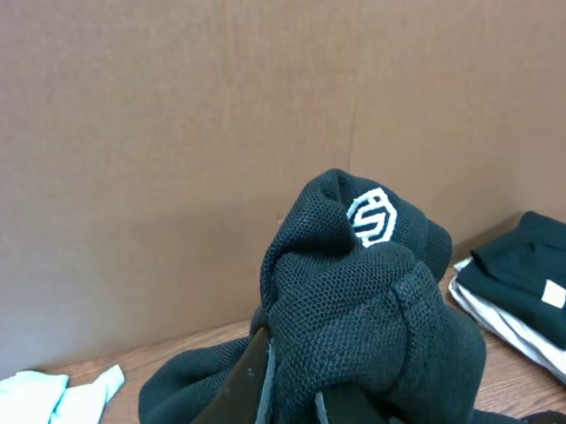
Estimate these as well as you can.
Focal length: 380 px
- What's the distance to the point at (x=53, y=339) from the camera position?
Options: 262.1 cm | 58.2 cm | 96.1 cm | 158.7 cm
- 58.2 cm
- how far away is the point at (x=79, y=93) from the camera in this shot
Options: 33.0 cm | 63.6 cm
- 33.0 cm
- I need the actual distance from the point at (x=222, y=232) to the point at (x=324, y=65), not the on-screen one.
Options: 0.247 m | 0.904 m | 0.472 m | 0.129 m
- 0.247 m
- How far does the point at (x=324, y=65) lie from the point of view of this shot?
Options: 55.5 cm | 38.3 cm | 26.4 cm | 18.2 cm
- 38.3 cm
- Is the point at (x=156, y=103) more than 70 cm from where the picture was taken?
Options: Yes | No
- No
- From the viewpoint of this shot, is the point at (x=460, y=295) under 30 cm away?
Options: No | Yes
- No
